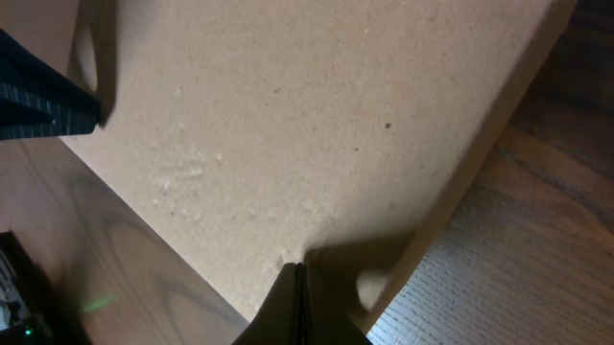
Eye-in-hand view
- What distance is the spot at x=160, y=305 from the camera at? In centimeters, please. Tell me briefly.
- The distance from the camera to the spot at x=160, y=305 is 29.9 centimeters.
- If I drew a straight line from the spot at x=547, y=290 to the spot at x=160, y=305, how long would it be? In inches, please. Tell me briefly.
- The distance from the spot at x=547, y=290 to the spot at x=160, y=305 is 12.0 inches.
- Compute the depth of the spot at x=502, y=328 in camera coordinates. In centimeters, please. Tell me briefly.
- From where the picture was taken, the spot at x=502, y=328 is about 15.7 centimeters away.
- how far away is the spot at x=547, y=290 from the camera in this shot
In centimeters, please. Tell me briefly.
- From the lens, the spot at x=547, y=290 is about 14.7 centimeters away.
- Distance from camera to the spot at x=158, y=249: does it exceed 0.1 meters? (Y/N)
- Y
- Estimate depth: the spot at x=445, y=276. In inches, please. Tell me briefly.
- The camera is separated from the spot at x=445, y=276 by 6.7 inches.
